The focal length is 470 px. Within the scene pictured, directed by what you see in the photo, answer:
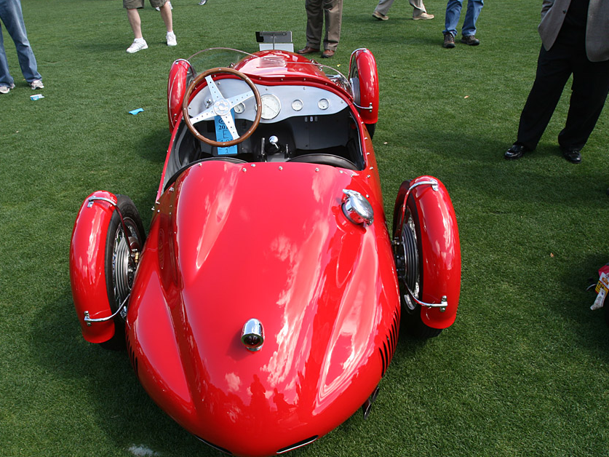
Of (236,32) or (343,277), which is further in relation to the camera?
(236,32)

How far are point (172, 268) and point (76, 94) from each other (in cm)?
531

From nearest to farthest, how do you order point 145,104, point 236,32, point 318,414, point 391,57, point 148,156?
point 318,414 < point 148,156 < point 145,104 < point 391,57 < point 236,32

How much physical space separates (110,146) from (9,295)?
7.70 ft

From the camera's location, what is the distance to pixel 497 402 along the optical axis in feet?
7.61

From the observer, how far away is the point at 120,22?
34.2 feet

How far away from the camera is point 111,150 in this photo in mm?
4846

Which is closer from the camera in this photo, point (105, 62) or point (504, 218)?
point (504, 218)

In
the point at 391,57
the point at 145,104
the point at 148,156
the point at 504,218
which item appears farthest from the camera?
the point at 391,57

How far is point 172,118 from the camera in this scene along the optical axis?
13.2ft

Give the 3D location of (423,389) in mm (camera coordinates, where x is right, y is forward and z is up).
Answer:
(593, 2382, -810)

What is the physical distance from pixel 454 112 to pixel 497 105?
0.56m

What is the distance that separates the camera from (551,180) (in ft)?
13.8

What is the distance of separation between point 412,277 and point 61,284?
2.29m

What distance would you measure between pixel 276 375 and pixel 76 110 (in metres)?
5.41

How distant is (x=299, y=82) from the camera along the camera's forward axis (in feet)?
11.4

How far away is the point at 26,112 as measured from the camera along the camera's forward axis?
19.3 ft

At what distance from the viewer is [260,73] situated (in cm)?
354

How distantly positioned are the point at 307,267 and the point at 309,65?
2.47 m

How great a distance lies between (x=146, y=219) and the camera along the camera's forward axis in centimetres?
368

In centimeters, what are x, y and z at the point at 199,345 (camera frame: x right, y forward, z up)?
(-42, 184, -46)

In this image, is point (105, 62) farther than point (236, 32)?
No

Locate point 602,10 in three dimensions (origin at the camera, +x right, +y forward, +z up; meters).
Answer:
(2.25, 3.69, 1.65)
